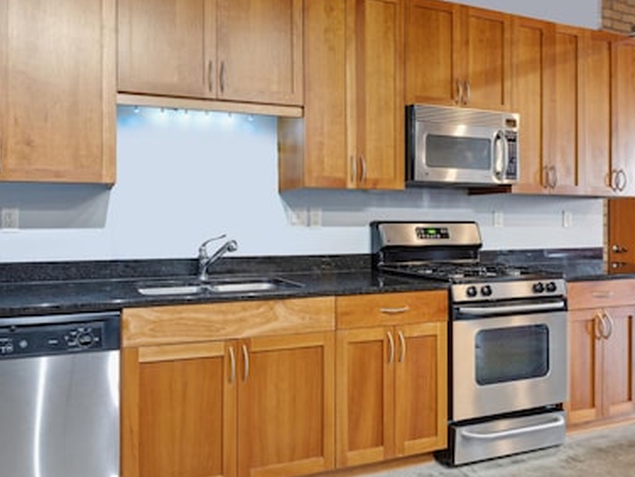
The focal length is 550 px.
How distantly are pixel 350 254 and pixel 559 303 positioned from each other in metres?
1.12

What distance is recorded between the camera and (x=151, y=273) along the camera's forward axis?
2.72 metres

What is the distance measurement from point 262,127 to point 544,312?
5.84ft

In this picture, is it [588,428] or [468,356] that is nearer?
[468,356]

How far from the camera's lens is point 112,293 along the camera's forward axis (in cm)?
224

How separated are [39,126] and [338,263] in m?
1.78

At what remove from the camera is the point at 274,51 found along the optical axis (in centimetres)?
268

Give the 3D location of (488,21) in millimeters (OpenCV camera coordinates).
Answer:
(960, -1242, 3323)

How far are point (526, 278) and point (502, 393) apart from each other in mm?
597

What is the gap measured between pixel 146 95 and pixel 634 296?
118 inches

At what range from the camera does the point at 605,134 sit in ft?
12.5

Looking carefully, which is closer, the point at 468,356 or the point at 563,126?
the point at 468,356

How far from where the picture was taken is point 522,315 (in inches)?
119

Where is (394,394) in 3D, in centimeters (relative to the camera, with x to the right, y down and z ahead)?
(35, 73, 267)

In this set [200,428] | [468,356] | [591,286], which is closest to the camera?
[200,428]

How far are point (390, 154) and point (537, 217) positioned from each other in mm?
1517

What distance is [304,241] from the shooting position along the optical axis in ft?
10.4

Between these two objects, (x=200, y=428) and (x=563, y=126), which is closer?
(x=200, y=428)

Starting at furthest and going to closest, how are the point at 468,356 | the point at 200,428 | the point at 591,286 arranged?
the point at 591,286 → the point at 468,356 → the point at 200,428

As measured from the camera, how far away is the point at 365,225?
3355 mm

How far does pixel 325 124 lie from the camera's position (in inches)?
112

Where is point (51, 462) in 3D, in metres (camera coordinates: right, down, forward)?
(-0.99, 0.84, 1.95)

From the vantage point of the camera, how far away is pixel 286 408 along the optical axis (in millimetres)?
2420
